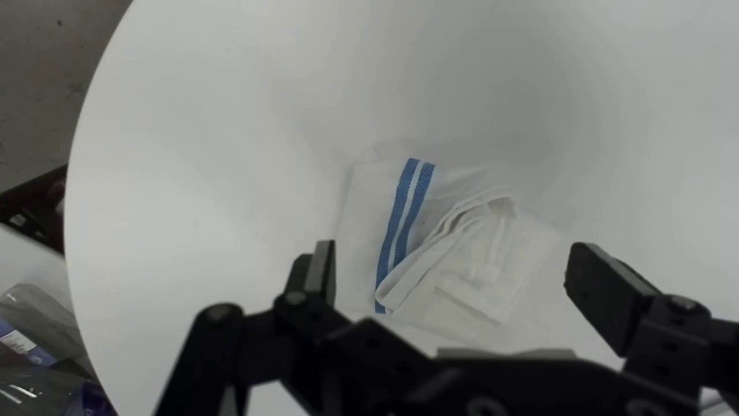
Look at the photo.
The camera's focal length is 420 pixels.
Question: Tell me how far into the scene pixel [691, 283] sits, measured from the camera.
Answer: Approx. 38.7 cm

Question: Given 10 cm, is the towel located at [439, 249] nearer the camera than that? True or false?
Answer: False

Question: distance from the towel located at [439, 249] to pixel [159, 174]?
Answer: Approx. 27.2 cm

